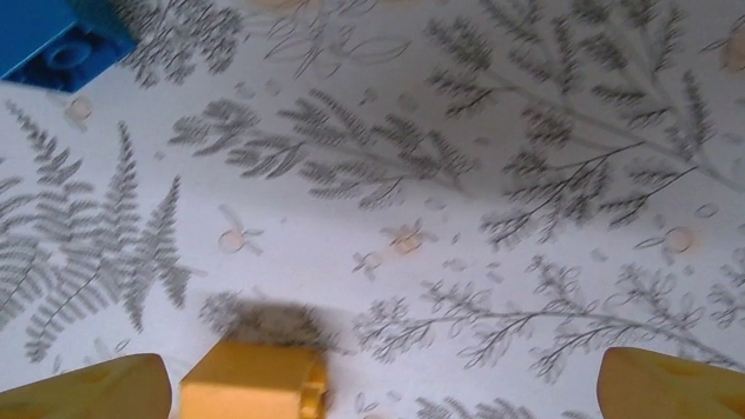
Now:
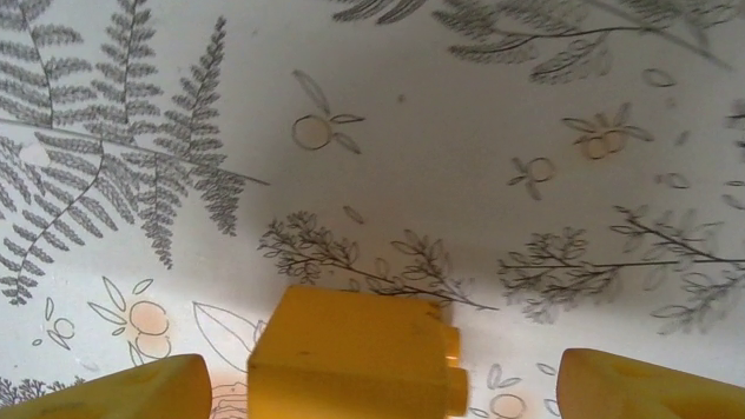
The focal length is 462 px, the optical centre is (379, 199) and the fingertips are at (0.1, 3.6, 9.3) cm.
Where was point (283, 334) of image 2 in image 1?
[206, 368]
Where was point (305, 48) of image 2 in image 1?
[226, 192]
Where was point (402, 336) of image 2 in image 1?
[281, 369]
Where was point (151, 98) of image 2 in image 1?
[133, 223]
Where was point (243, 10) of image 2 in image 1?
[190, 171]
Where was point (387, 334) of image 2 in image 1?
[271, 368]
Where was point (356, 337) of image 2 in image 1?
[251, 370]
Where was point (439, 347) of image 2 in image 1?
[302, 376]
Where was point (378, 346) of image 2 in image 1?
[263, 375]
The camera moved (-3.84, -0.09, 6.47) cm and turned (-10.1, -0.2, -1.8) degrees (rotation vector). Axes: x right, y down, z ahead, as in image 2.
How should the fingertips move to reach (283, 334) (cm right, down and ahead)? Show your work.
In image 1: (206, 368)
Lens distortion: small
Corrected for the turn = (206, 368) rotated by (10.1, 0.2, 1.8) degrees = (212, 275)
Disparity in x = 212 - 283 = -71 px
Pixels from centre = 212 - 379 = -167 px
Depth = (focal length × move right - pixels from centre × move ahead) / disparity = (462 × (-3.84) - (-167) × 6.47) / (-71) = (-1774.08 - (-1080.49)) / (-71) = -693.59 / (-71) = 9.8 cm
Right of the camera = (x - centre x) × depth / focal length = (283 - 379) × 9.8 / 462 = -2.0 cm
Down from the camera = (y - centre y) × depth / focal length = (334 - 199) × 9.8 / 462 = 2.9 cm
From the fingertips = (right, down, depth) - fingertips = (-2.0, 2.9, 9.8) - (0.1, 3.6, 9.3) = (-2.1, -0.7, 0.5) cm
Is that point where the fingertips would close? maybe
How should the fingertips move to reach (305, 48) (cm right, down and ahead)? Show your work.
In image 1: (226, 192)
Lens distortion: small
Corrected for the turn = (226, 192) rotated by (10.1, 0.2, 1.8) degrees = (226, 105)
Disparity in x = 226 - 305 = -79 px
Pixels from centre = 226 - 379 = -153 px
Depth = (focal length × move right - pixels from centre × move ahead) / disparity = (462 × (-3.84) - (-153) × 6.47) / (-79) = (-1774.08 - (-989.91)) / (-79) = -784.17 / (-79) = 9.9 cm
Right of the camera = (x - centre x) × depth / focal length = (305 - 379) × 9.9 / 462 = -1.6 cm
Down from the camera = (y - centre y) × depth / focal length = (48 - 199) × 9.9 / 462 = -3.2 cm
From the fingertips = (right, down, depth) - fingertips = (-1.6, -3.2, 9.9) - (0.1, 3.6, 9.3) = (-1.7, -6.8, 0.6) cm
Is that point where the fingertips would close? no
